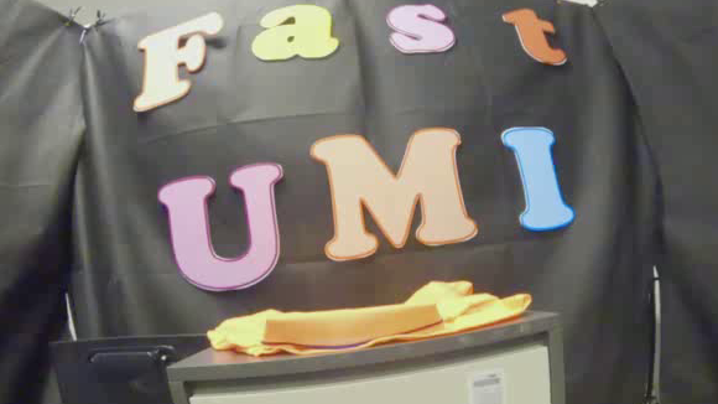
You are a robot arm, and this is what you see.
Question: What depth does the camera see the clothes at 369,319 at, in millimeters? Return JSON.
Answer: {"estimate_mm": 355}

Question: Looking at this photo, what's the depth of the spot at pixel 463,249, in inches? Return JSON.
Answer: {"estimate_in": 37.0}

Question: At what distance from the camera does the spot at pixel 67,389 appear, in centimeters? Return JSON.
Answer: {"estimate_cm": 54.9}

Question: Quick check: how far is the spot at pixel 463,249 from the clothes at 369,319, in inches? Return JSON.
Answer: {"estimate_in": 24.8}

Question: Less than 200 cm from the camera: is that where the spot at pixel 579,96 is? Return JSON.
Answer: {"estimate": true}

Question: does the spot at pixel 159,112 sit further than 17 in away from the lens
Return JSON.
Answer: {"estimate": true}

